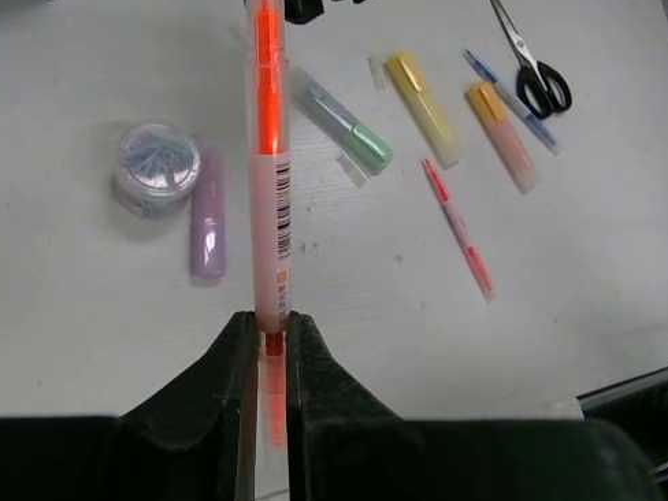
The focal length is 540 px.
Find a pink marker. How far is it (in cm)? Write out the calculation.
Pixel: (438, 188)
Endpoints: (425, 159), (493, 297)
Span in pixels = √((493 - 425)² + (297 - 159)²) = 154 px
Actual span ≈ 14.4 cm
Distance from the camera = focal length · actual span / span in pixels = 540 · 14.4 / 154 = 50.5 cm
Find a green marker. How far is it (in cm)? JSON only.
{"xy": [331, 117], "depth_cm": 47.1}
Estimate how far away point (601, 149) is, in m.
0.585
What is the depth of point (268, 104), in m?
0.118
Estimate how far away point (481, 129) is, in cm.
53.5
